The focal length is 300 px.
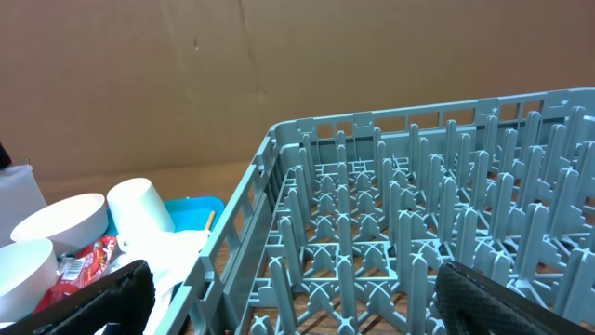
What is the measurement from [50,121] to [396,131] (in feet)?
2.363

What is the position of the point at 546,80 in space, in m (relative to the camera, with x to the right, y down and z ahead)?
(0.446, -0.152, 0.530)

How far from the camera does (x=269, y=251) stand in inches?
13.93

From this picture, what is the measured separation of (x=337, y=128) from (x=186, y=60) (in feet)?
1.032

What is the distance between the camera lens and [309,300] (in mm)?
294

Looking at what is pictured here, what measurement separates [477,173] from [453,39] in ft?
0.933

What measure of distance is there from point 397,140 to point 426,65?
0.535ft

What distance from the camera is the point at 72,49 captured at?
576mm

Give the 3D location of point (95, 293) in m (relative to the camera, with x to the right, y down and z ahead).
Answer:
(-0.046, 0.030, 0.070)

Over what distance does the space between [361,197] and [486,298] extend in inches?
13.44

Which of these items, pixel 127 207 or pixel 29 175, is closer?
pixel 127 207

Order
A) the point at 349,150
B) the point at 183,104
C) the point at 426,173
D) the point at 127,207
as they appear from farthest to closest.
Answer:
the point at 183,104
the point at 349,150
the point at 426,173
the point at 127,207

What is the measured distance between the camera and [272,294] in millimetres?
274

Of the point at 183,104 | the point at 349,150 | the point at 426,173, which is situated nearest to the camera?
the point at 426,173

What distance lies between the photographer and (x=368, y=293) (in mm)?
267

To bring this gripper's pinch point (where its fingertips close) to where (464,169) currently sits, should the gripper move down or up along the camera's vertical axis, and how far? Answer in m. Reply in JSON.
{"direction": "up", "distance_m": 0.030}

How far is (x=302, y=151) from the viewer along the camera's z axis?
47.7 cm

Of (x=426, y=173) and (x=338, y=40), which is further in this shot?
(x=338, y=40)

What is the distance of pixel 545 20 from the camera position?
48.8 cm

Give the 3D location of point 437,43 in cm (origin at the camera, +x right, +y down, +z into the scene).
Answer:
(24.7, -21.3, 51.8)

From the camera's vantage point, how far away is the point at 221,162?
25.92 inches

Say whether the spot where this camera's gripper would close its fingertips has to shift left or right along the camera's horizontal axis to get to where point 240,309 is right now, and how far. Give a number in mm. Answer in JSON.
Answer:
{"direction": "left", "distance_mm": 48}

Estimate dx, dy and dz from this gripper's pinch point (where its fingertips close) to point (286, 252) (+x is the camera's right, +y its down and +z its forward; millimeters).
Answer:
(-8, 49, 198)

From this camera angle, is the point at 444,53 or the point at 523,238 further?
the point at 444,53

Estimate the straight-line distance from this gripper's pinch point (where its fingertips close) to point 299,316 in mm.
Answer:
200

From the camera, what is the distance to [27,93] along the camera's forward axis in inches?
24.60

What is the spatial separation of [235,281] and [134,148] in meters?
0.522
